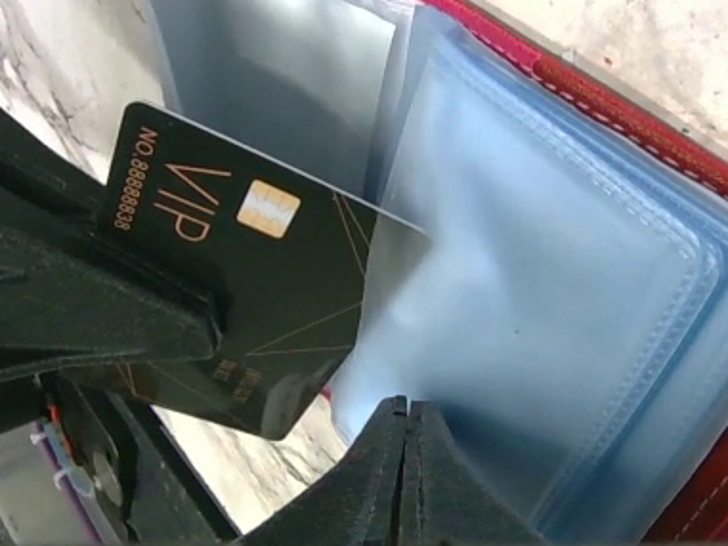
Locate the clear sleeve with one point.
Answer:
[553, 333]

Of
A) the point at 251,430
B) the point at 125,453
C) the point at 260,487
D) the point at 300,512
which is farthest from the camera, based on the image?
the point at 125,453

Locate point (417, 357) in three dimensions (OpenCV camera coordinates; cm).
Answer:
(1.0, 1.6, 14.1)

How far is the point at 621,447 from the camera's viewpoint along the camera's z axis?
0.106 meters

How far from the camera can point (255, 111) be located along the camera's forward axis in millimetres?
147

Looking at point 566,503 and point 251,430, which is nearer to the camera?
point 566,503

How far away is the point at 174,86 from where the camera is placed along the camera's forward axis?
0.478 ft

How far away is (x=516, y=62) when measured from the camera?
4.38 inches

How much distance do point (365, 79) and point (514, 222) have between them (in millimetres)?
40

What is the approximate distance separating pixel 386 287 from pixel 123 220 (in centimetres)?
4.8

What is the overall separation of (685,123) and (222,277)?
3.46 inches

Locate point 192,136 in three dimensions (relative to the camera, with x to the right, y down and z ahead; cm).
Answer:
(-2.7, -2.2, 12.5)

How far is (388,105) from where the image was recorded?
130 millimetres

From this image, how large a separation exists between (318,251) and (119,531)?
34.6 centimetres

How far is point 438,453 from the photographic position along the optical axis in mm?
109

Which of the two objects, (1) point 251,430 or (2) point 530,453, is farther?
(1) point 251,430

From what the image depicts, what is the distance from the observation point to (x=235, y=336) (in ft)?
0.521

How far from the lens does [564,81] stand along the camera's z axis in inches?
4.15
